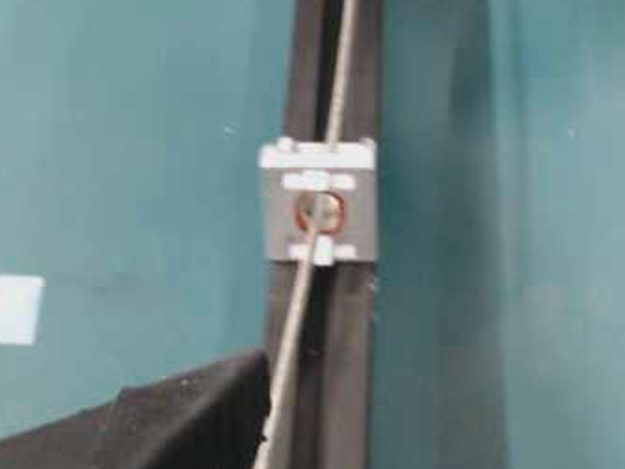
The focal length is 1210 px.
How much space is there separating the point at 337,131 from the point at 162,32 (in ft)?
0.328

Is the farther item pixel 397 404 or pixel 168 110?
pixel 168 110

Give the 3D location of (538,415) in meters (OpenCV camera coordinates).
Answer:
(0.046, 0.037, 0.243)

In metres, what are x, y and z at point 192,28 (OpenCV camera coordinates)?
(-0.030, -0.052, 0.316)

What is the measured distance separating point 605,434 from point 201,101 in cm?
12.8

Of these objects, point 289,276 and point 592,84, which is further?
point 592,84

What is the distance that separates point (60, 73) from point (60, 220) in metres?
0.047

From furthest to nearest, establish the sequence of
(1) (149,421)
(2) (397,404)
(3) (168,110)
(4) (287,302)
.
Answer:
(3) (168,110), (2) (397,404), (4) (287,302), (1) (149,421)

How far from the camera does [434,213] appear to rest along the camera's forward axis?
0.909 ft

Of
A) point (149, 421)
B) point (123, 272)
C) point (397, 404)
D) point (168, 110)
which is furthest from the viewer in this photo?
point (168, 110)

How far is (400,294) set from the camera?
0.863 ft

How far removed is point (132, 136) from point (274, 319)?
9.4cm

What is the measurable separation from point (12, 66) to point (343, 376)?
0.146 meters

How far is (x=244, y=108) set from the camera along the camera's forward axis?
299 millimetres

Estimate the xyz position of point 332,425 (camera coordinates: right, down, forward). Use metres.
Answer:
(0.003, 0.032, 0.202)

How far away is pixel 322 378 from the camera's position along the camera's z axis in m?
0.211

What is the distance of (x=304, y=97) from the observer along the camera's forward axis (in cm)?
24.9

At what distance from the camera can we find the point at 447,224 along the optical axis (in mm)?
275

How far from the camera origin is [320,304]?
22.2 cm

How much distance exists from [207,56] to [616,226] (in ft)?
0.363

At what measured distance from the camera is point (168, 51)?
31.2 cm

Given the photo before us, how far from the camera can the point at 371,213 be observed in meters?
0.211

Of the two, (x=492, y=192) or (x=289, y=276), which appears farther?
(x=492, y=192)
